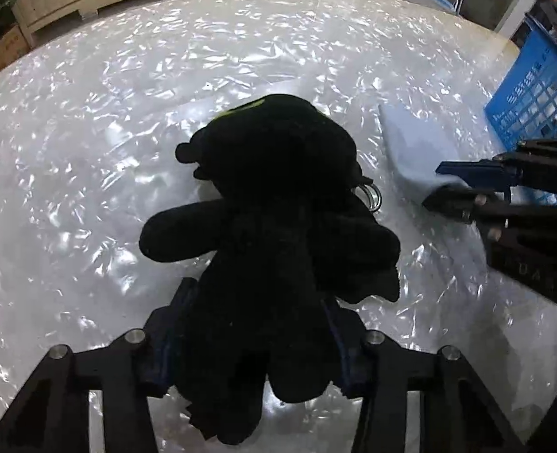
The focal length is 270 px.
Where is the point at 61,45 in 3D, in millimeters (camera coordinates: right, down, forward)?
(-220, -187, 164)

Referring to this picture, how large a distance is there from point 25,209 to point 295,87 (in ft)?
0.674

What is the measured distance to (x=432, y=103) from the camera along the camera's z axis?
0.200 metres

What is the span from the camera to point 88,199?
0.422ft

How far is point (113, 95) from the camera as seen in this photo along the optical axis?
153 mm

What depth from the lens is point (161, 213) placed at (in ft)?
0.336

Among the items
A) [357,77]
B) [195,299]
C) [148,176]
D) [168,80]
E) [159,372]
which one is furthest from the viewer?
[357,77]

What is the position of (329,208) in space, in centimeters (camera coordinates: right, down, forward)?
(2.0, -0.7, 10.6)

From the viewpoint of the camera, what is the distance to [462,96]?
21.7cm

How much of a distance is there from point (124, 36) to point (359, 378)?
29.6 cm

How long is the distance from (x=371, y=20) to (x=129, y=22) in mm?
268

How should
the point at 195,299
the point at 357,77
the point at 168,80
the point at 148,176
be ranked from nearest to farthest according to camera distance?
the point at 195,299, the point at 148,176, the point at 168,80, the point at 357,77

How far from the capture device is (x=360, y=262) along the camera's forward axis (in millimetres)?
106

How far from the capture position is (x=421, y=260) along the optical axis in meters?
0.149

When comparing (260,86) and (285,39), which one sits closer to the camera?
(260,86)

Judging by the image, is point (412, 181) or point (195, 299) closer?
point (195, 299)

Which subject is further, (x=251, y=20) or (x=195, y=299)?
(x=251, y=20)

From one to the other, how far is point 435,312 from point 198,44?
0.855ft

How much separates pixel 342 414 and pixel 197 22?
1.037 feet

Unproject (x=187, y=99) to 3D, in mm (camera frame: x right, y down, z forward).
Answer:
(-59, -84, 159)

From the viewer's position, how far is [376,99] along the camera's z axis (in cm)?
18.6

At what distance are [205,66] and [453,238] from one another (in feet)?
0.709

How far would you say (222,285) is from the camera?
0.091 meters
